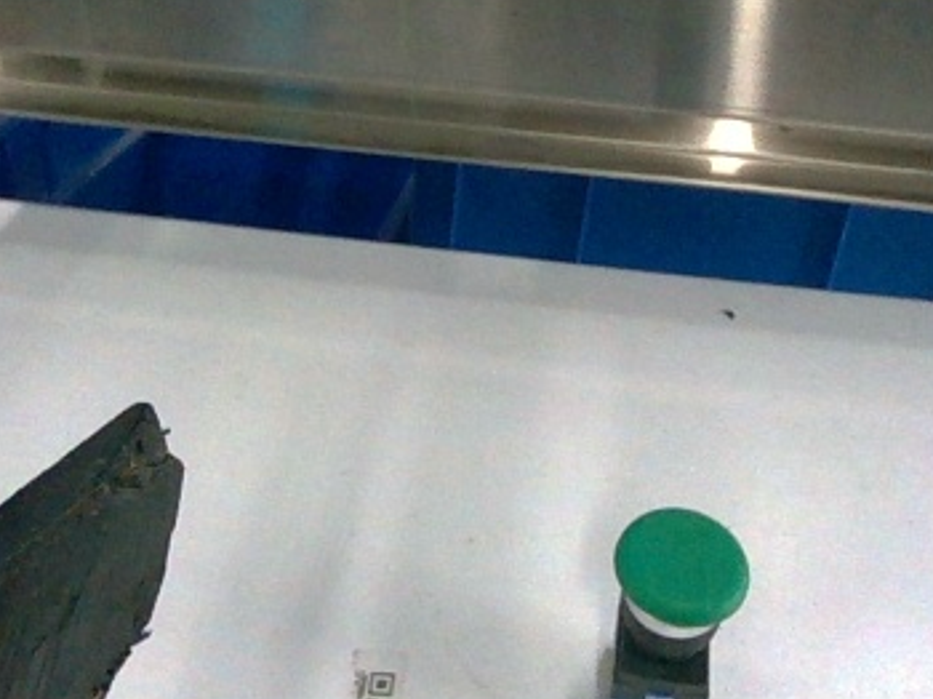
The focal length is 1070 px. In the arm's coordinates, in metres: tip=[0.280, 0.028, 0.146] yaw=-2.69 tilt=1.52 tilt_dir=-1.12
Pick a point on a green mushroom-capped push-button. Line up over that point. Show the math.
Green mushroom-capped push-button: at (678, 569)
Where the gripper would land: below the image
Offset right in the image ~ 0.036 m
Offset up in the image ~ 0.119 m
Image right, in the arm's axes = (cos(yaw), sin(yaw)) = (cos(-2.69), sin(-2.69)) = (-0.900, -0.436)
Image up, in the arm's axes = (-sin(yaw), cos(yaw)) = (0.436, -0.900)
Move = offset right * image right + offset up * image up = 0.036 * (-0.900, -0.436) + 0.119 * (0.436, -0.900) = (0.019, -0.123) m
Goal = tip + move = (0.280, 0.028) + (0.019, -0.123) = (0.299, -0.095) m
Length of the move = sqrt(0.019**2 + (-0.123)**2) = 0.124 m
Lined up already (within 0.02 m)? 0.124 >= 0.02, so no
